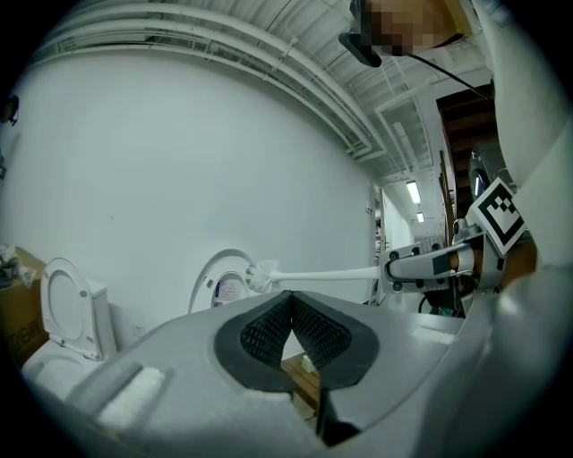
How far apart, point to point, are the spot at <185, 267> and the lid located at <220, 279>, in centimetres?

20.5 cm

